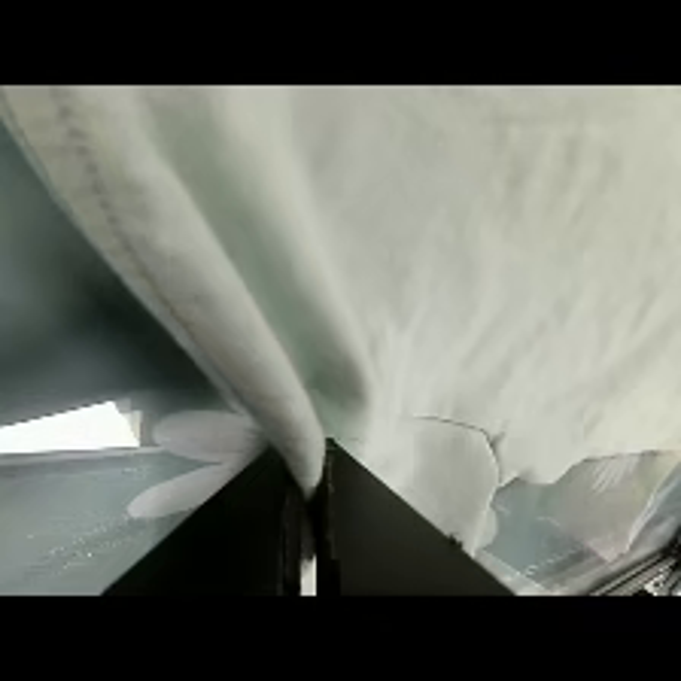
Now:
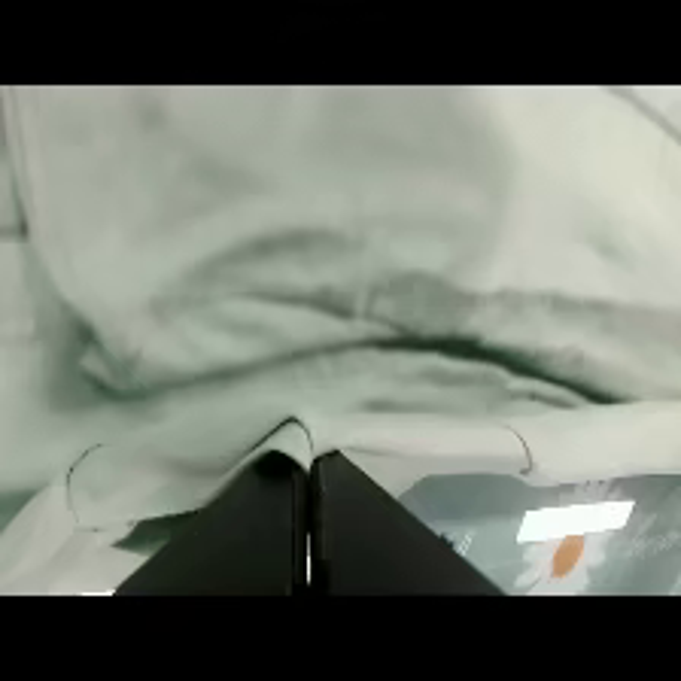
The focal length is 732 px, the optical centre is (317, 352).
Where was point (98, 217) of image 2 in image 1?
out of view
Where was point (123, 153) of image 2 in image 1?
out of view
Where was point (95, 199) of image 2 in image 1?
out of view
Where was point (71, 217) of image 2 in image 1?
out of view
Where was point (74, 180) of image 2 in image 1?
out of view
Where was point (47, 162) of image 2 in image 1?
out of view
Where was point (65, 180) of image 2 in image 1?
out of view
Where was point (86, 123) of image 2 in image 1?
out of view
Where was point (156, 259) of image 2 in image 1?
out of view
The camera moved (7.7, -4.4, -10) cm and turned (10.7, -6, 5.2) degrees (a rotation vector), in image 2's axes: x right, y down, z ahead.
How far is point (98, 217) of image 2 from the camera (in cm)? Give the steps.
Same point in image 1: out of view, so can't triangulate
Estimated depth ≈ 23.8 cm
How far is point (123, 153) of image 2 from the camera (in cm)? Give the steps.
Same point in image 1: out of view, so can't triangulate
Estimated depth ≈ 23.5 cm
